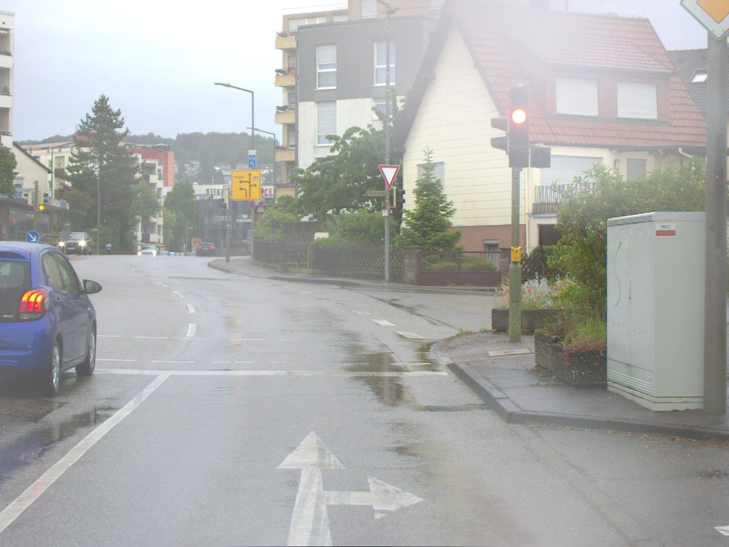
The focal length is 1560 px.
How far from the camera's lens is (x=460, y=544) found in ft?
25.4

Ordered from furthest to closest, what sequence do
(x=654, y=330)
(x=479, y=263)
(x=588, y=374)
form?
(x=479, y=263) → (x=588, y=374) → (x=654, y=330)

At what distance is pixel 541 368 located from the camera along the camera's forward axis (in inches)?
650

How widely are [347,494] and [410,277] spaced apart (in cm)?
3775

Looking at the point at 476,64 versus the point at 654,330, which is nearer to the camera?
the point at 654,330

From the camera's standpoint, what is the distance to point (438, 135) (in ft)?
174

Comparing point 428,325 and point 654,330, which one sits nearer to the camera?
point 654,330

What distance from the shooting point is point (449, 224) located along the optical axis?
156 feet

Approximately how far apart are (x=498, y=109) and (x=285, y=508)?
42.1 m

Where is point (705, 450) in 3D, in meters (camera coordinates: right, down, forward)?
(2.35, 1.21, 10.77)

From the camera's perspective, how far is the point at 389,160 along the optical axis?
186 feet

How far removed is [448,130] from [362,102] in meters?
26.8

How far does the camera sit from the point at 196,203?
7737 centimetres

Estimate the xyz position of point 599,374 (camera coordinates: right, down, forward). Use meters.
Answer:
(2.08, 0.89, 13.81)

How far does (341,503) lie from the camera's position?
889cm

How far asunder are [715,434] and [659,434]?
1.36 feet

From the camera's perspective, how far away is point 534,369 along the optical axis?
16.2m

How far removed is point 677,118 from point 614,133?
10.0 ft

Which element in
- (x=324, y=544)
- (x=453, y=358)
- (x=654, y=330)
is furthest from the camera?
(x=453, y=358)

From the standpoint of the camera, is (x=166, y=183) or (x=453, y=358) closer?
(x=453, y=358)

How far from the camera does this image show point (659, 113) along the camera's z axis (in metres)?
51.0

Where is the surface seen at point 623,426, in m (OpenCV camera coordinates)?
(1.94, 1.14, 11.74)

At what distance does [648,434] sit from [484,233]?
3927 centimetres
